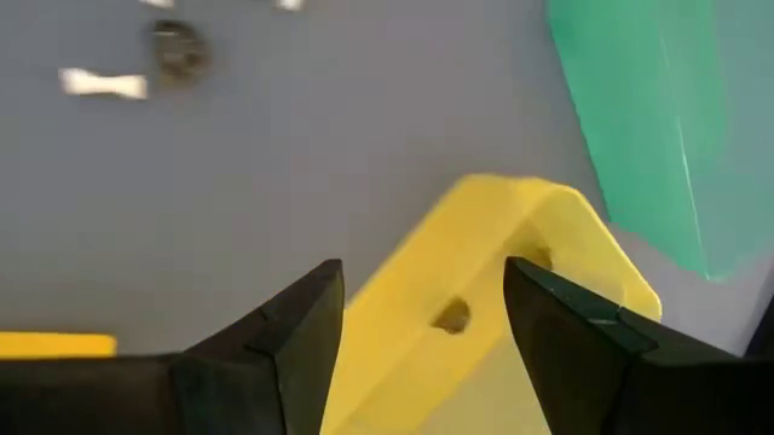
(1) In the left-right direction, how far is the pale yellow bin located at <428, 381> from the fingers?
Solution: right: 18 millimetres
(2) Which direction, up or down in its own view, must the hand go to point right at the pale yellow bin located at <428, 381>?
Solution: down
(3) What's the depth of the pale yellow bin located at <428, 381> in this frame?
Solution: 259 millimetres
